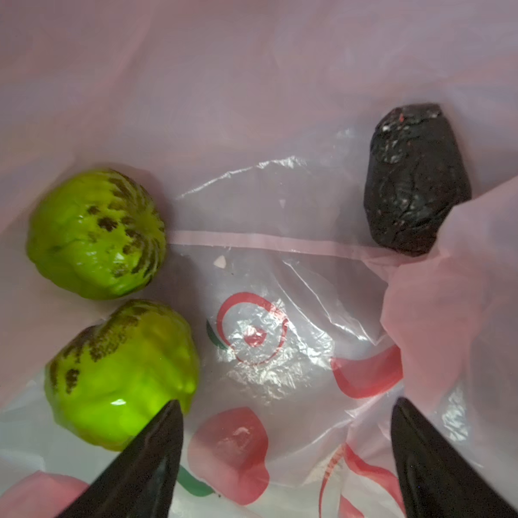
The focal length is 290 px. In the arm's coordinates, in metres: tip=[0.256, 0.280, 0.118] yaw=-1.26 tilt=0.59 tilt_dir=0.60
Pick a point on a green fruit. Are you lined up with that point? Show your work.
Green fruit: pixel (96, 247)
Spot straight below the gripper: (309, 346)
Error right in the picture ≈ -0.111 m
Error up in the picture ≈ 0.059 m
Picture right, in the arm's axes = (cos(yaw), sin(yaw)) = (cos(-1.26), sin(-1.26)) = (0.306, -0.952)
Picture up, in the arm's axes = (-sin(yaw), cos(yaw)) = (0.952, 0.306)
Move = error right × picture right + error up × picture up = -0.111 × (0.306, -0.952) + 0.059 × (0.952, 0.306) = (0.022, 0.124) m
Goal = tip + move = (0.256, 0.280) + (0.022, 0.124) = (0.278, 0.404) m
Length of the move = √(0.022² + 0.124²) = 0.126 m
Lined up (within 0.02 m)? 0.126 ≥ 0.02, so no
